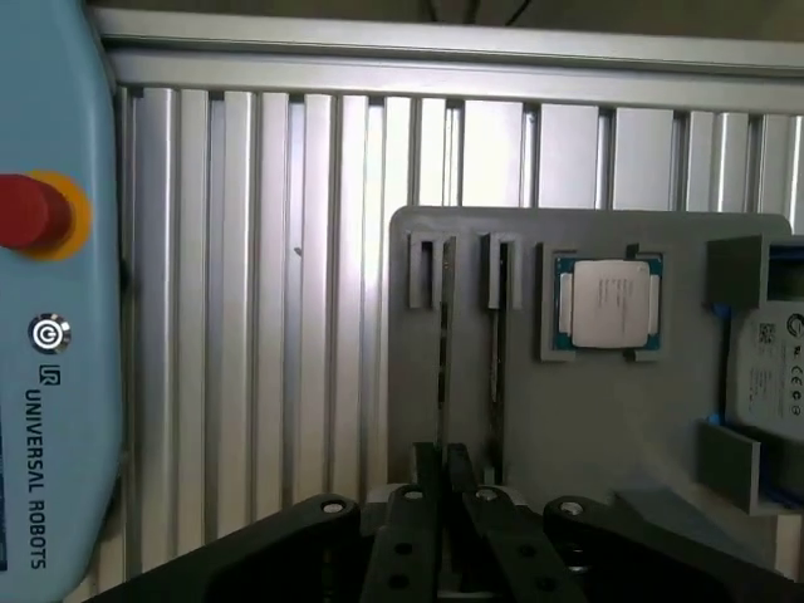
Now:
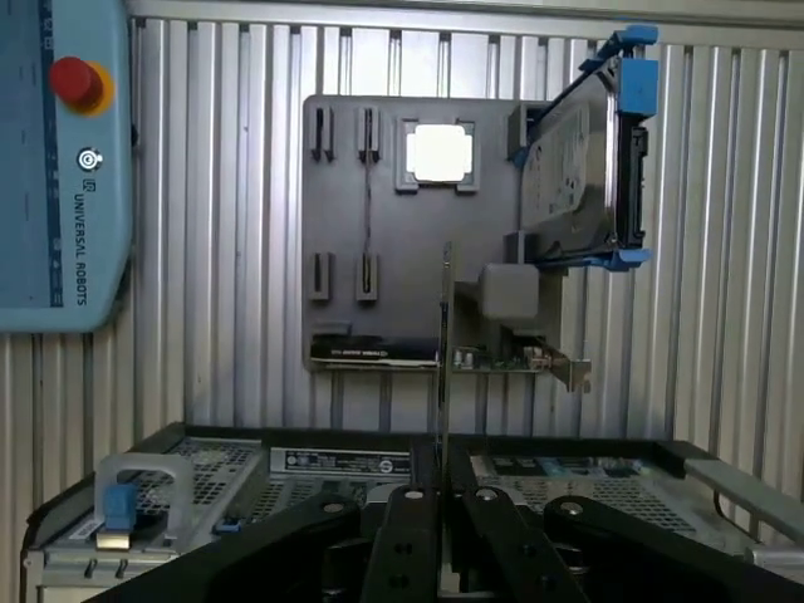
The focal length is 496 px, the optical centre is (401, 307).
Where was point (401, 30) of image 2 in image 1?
[541, 103]
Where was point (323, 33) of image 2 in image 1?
[420, 107]
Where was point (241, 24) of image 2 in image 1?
[292, 93]
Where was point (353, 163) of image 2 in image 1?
[473, 318]
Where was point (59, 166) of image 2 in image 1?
[2, 349]
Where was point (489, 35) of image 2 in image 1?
[674, 111]
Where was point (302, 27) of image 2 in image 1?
[387, 97]
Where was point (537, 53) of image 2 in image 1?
[745, 137]
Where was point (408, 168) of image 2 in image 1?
[561, 328]
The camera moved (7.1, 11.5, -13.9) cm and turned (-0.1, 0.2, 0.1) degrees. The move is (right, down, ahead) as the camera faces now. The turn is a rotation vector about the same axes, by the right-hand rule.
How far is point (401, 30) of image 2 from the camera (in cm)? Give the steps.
In image 1: (541, 103)
Lens distortion: small
With the camera's turn undone = (541, 103) rotated by (0.1, -0.2, -0.1) degrees = (539, 102)
Disparity in x = 539 − 401 = 138 px
Pixels from centre = 539 − 401 = 138 px
Depth = (focal length × move right − pixels from centre × move ahead) / disparity = (496 × 7.1 − 138 × (-13.9)) / 138 = (3521.6 − (-1918.2)) / 138 = 5439.8 / 138 = 39.4 cm
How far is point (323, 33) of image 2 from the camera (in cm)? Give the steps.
In image 1: (420, 107)
Lens distortion: small
With the camera's turn undone = (420, 107) rotated by (0.1, -0.2, -0.1) degrees = (418, 106)
Disparity in x = 418 − 323 = 95 px
Pixels from centre = 418 − 401 = 17 px
Depth = (focal length × move right − pixels from centre × move ahead) / disparity = (496 × 7.1 − 17 × (-13.9)) / 95 = (3521.6 − (-236.3)) / 95 = 3757.9 / 95 = 39.6 cm
